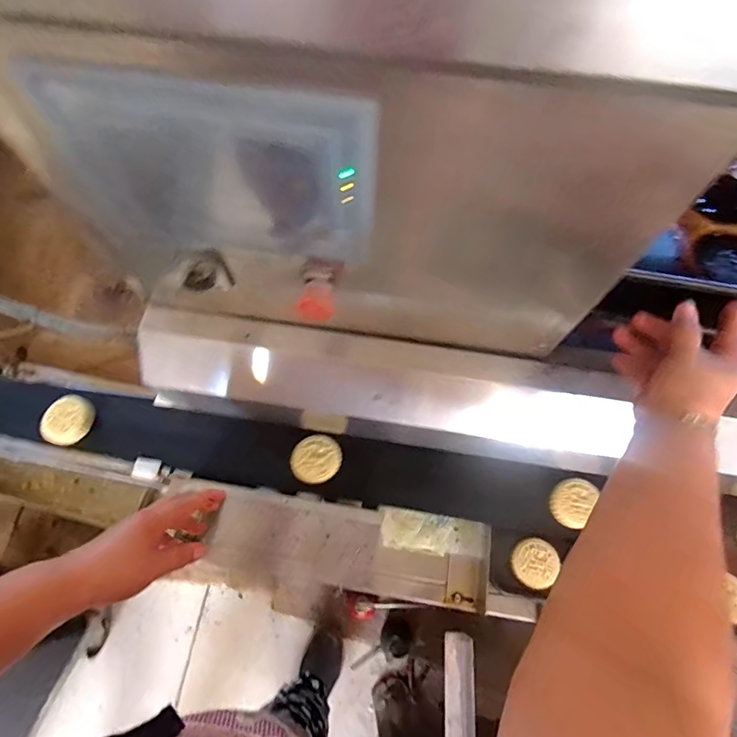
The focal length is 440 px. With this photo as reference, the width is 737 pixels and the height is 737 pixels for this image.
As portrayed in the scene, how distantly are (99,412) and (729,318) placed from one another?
847mm

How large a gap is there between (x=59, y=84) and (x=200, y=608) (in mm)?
1302

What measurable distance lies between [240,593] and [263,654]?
16.8 cm

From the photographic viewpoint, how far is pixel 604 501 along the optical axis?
383mm

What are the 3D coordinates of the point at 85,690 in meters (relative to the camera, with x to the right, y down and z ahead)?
(-0.711, 0.809, 1.107)

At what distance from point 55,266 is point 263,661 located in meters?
1.450

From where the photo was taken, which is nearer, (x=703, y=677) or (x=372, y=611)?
(x=703, y=677)

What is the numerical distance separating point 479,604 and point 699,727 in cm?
47.9

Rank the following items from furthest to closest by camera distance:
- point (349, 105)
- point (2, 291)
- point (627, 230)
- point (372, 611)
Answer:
point (2, 291), point (372, 611), point (627, 230), point (349, 105)

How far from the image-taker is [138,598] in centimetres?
119.3

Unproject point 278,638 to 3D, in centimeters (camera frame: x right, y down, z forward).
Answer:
(-24.9, 74.3, 121.3)

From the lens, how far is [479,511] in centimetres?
81.5

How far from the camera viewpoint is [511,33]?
67.6cm

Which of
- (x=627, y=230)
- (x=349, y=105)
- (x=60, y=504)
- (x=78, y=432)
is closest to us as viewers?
(x=349, y=105)

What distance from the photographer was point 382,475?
84.0cm

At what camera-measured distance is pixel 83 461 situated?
2.271 feet

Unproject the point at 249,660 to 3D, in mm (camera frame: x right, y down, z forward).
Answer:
(-320, 788, 1189)

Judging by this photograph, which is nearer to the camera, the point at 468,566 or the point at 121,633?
the point at 468,566

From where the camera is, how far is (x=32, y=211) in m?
1.417

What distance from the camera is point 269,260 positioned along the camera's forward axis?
46.2 cm

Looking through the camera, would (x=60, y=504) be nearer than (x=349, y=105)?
No

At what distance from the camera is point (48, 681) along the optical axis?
99.4 cm

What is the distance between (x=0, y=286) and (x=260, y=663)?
1610mm
